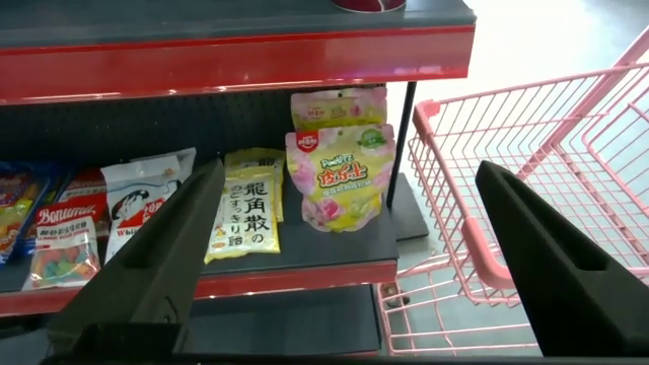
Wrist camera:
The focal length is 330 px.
less depth (the spot at (442, 294) vs the green-pink bag near (340, 177)): green-pink bag near (340, 177)
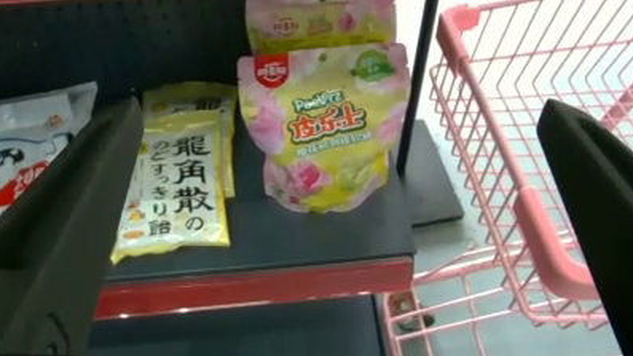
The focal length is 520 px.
less depth (the spot at (109, 355) vs the green-pink pouch near (324, 120)): green-pink pouch near (324, 120)
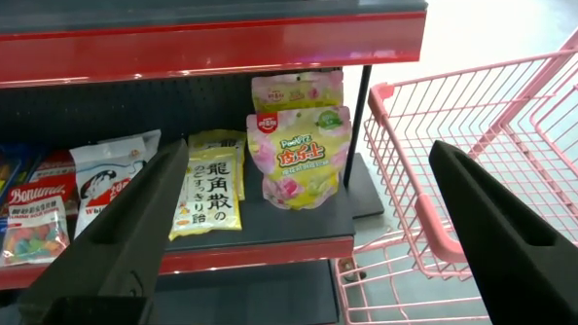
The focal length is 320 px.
less depth (the spot at (218, 84) vs the pink cart near (444, 241)): pink cart near (444, 241)
